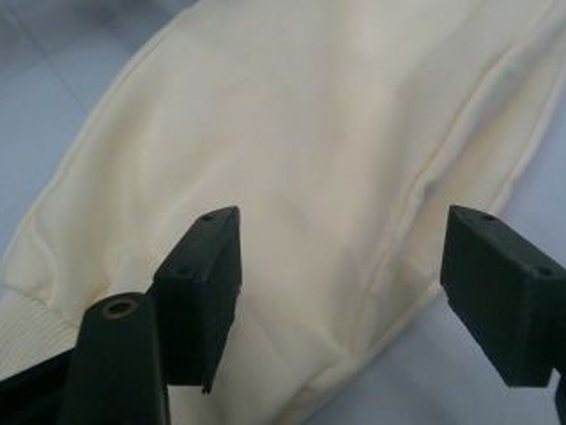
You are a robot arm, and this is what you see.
Between the spot at (531, 169) and the spot at (547, 321), the one more in the foreground is the spot at (547, 321).
Between the spot at (269, 397) and the spot at (499, 162), the one more in the foreground is the spot at (269, 397).
Between the spot at (52, 176) and the spot at (273, 110), the one more in the foreground is the spot at (273, 110).
The spot at (299, 167) has a depth from the camera of 0.160 meters.
